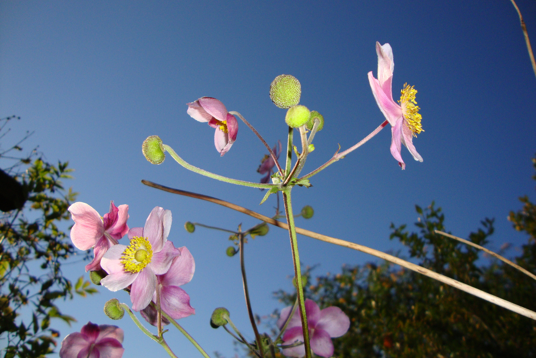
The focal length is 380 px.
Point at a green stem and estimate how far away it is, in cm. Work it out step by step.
Pixel: (211, 174)
Opposite edges: (162, 147), (270, 188)
Apparent size = √((270 − 162)² + (188 − 147)²) = 116 px
Physical size ≈ 4.6 cm
Distance from the camera = focal length × physical size / apparent size = 380 × 4.6 / 116 = 15.1 cm
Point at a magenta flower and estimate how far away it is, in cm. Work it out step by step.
Pixel: (394, 110)
Opposite edges: (377, 41), (415, 159)
Apparent size = √((415 − 377)² + (159 − 41)²) = 124 px
Physical size ≈ 5.4 cm
Distance from the camera = focal length × physical size / apparent size = 380 × 5.4 / 124 = 16.5 cm
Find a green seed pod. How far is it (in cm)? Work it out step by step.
Pixel: (285, 91)
Opposite edges: (284, 107), (286, 74)
Apparent size = √((286 − 284)² + (107 − 74)²) = 33 px
Physical size ≈ 1.3 cm
Distance from the camera = focal length × physical size / apparent size = 380 × 1.3 / 33 = 15.0 cm
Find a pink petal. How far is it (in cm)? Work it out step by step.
Pixel: (385, 101)
Opposite edges: (368, 73), (396, 120)
Apparent size = √((396 − 368)² + (120 − 73)²) = 55 px
Physical size ≈ 2.3 cm
Distance from the camera = focal length × physical size / apparent size = 380 × 2.3 / 55 = 15.9 cm
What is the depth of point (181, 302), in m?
0.179
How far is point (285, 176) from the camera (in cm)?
14.4
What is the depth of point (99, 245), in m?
0.171
